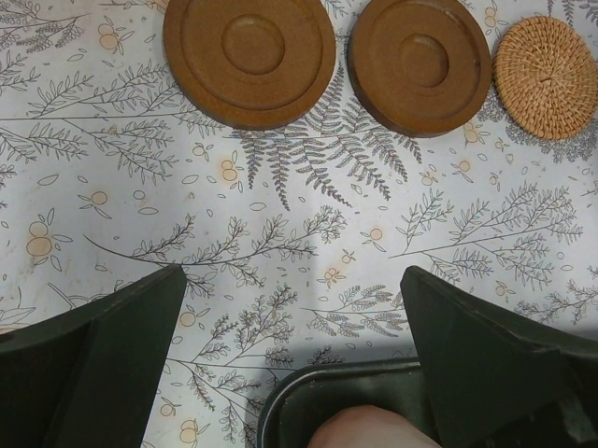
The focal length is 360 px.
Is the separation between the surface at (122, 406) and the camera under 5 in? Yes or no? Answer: Yes.
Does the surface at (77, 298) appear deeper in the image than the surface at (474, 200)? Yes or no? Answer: No.
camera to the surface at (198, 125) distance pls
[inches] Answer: Around 9.0 in.
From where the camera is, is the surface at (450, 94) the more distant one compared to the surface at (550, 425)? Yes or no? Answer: Yes.
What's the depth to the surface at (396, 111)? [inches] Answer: Around 9.8 in.
